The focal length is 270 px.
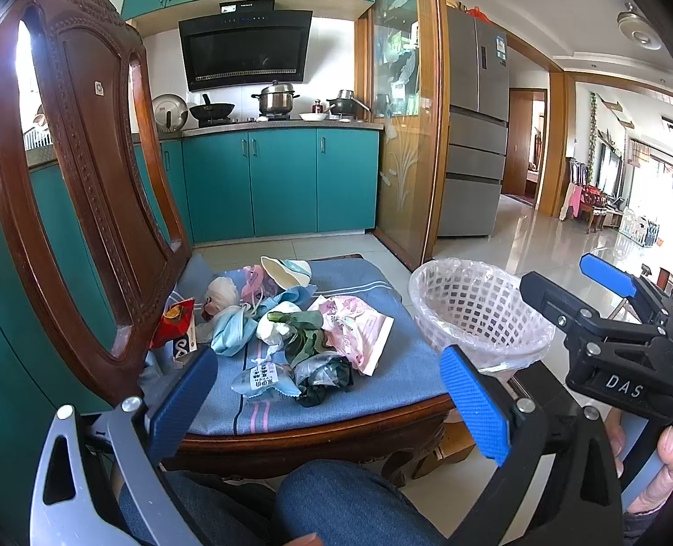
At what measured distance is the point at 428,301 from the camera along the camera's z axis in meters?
0.506

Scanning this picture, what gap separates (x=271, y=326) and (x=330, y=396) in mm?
128

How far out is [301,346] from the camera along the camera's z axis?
354 mm

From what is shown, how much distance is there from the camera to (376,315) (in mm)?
345

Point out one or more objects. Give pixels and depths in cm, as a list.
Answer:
- trash (294, 336): 34.3 cm

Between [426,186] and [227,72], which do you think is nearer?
[426,186]

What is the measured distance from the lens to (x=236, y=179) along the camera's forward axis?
1525mm

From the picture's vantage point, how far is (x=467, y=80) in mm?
1368

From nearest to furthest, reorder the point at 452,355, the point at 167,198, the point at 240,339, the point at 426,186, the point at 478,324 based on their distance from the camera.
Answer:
the point at 452,355, the point at 240,339, the point at 167,198, the point at 478,324, the point at 426,186

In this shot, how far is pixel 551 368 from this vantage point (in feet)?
2.712

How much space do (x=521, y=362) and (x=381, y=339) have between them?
0.708 feet

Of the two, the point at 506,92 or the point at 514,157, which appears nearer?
the point at 506,92

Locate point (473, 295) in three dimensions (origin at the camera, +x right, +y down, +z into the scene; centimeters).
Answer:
(30.0, 4.9, 54.2)

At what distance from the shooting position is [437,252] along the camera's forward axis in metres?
1.747

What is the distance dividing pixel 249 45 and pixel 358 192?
4.400ft

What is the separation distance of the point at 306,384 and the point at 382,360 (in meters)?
0.123

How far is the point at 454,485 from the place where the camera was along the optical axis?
0.495 m

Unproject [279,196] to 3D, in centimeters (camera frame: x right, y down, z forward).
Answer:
(-36.0, -48.4, 165.3)
